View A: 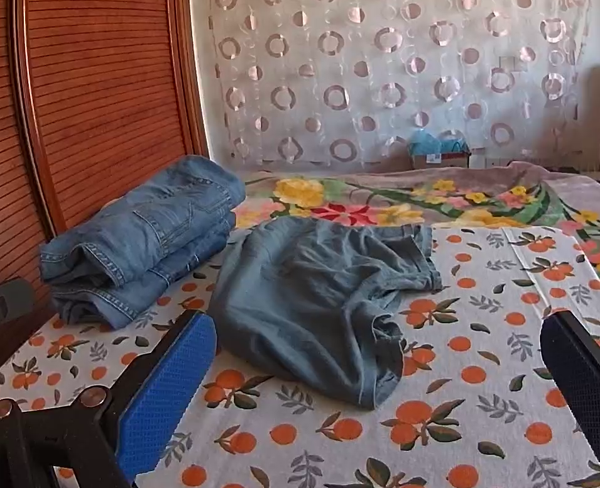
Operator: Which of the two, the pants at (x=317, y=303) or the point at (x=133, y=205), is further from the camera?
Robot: the point at (x=133, y=205)
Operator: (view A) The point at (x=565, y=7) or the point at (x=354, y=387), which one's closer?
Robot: the point at (x=354, y=387)
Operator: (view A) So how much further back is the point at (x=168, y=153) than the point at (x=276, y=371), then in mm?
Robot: roughly 964 mm
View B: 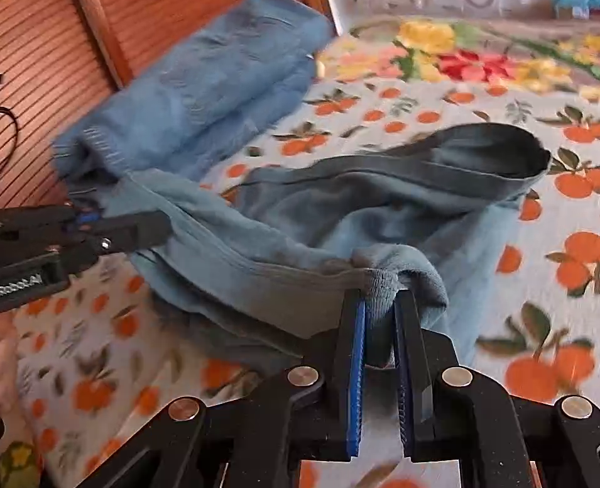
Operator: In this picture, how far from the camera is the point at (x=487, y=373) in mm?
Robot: roughly 161 mm
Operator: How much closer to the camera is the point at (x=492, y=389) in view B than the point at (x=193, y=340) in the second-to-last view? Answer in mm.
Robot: 40 mm
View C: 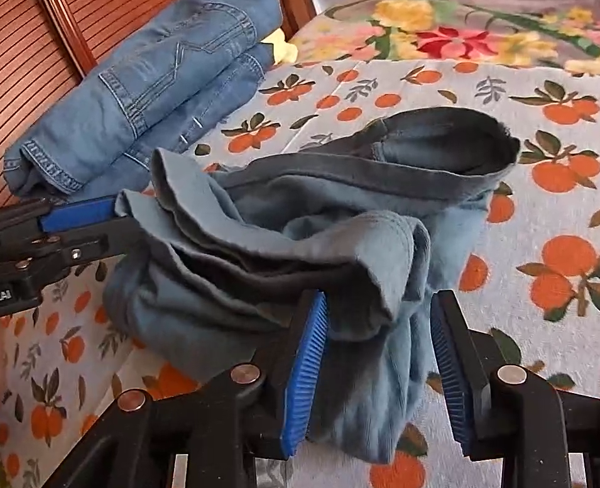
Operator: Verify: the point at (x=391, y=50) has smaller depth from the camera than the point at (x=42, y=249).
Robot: nope
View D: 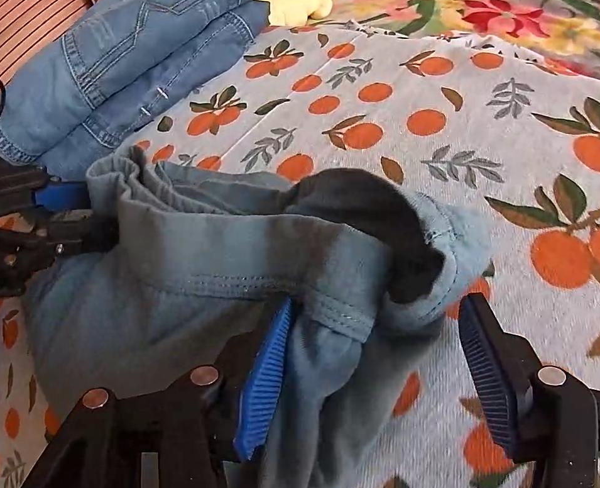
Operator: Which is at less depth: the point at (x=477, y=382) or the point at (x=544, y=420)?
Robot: the point at (x=544, y=420)
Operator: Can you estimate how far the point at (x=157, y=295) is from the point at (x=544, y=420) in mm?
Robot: roughly 148 mm
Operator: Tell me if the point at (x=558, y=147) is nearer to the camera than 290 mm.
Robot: yep
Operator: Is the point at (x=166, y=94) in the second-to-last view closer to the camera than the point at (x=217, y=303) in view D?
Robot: nope
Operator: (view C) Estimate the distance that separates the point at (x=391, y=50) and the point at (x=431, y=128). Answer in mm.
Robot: roughly 830 mm
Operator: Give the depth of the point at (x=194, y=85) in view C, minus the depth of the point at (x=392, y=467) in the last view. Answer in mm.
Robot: 206 mm
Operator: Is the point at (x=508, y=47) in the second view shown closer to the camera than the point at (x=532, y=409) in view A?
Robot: nope
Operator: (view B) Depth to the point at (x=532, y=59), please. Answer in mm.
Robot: roughly 834 mm
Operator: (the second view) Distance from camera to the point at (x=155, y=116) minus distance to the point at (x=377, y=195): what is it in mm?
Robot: roughly 109 mm
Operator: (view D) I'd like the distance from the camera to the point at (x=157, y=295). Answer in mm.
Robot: roughly 162 mm
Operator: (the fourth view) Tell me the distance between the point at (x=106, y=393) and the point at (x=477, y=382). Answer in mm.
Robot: roughly 92 mm
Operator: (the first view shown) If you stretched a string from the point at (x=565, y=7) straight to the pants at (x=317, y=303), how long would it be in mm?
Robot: roughly 2123 mm
